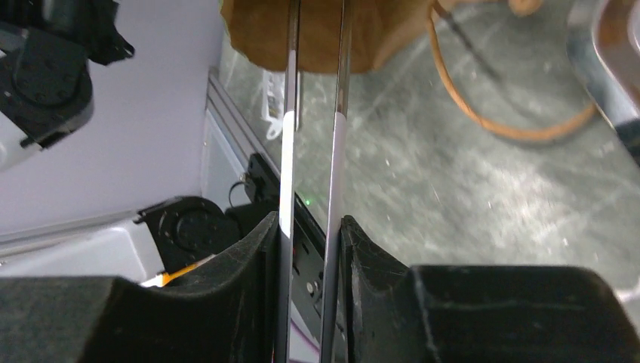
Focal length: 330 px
Input: What's nearer the camera in this picture, the spot at pixel [383, 271] or the spot at pixel [446, 218]?
1. the spot at pixel [446, 218] 2. the spot at pixel [383, 271]
Output: 2
Input: Compared with the spot at pixel [44, 73], is the spot at pixel [215, 53] closer to the camera?
1. No 2. Yes
Output: 1
Input: whats closer to the camera the spot at pixel [248, 102] or the spot at pixel [320, 126]
1. the spot at pixel [248, 102] 2. the spot at pixel [320, 126]
Output: 2
Input: Camera-to-spot at pixel [26, 342] range?
1. 58 mm 2. 8 mm 3. 30 mm 4. 16 mm
Output: 3
Input: Roughly how far is the spot at pixel [248, 102] from the spot at pixel [44, 73] in the actual scene?
1. 105 mm 2. 219 mm
Output: 2
